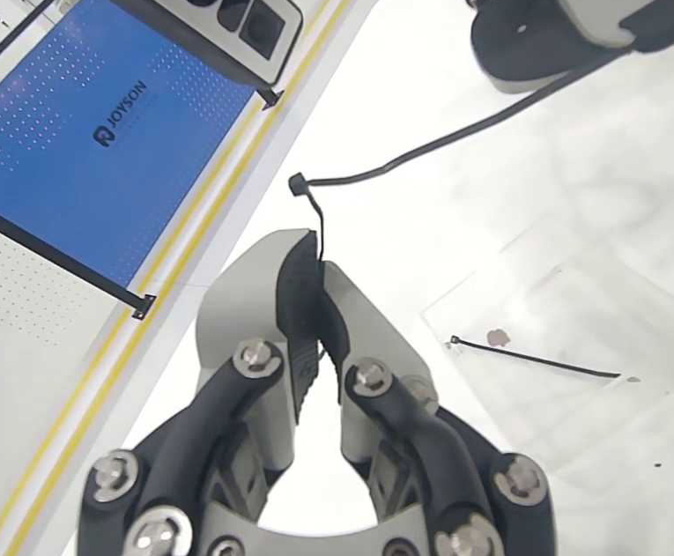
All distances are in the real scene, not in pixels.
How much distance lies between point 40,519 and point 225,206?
1647 mm

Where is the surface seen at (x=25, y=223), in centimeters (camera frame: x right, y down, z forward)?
(-134.6, -23.4, 168.8)

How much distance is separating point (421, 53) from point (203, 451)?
522 mm

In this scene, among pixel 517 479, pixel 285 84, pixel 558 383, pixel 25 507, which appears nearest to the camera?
pixel 517 479

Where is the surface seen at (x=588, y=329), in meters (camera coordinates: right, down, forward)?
(0.135, 0.028, 0.234)

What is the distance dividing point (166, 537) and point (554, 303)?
0.25 meters

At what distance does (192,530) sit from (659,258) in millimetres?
261

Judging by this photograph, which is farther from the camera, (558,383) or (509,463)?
(558,383)

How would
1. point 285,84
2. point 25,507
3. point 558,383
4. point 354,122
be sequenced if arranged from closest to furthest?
point 558,383 < point 354,122 < point 25,507 < point 285,84

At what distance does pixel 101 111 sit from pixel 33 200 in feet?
1.72

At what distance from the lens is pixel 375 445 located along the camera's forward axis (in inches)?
3.39

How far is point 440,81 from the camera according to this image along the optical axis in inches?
17.11

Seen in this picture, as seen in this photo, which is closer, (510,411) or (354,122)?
(510,411)

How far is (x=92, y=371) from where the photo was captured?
1.97 meters

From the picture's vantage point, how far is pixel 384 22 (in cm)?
59.5

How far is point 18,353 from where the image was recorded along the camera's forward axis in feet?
5.65

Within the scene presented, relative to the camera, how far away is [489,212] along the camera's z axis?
0.31 metres

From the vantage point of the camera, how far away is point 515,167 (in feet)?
1.05

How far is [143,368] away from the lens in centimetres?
180.9

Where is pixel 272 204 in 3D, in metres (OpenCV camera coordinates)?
(-0.077, -0.088, 0.502)

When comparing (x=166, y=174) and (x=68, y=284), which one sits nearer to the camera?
(x=68, y=284)

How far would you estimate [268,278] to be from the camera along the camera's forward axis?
0.350 ft

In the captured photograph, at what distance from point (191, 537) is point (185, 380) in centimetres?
39.3
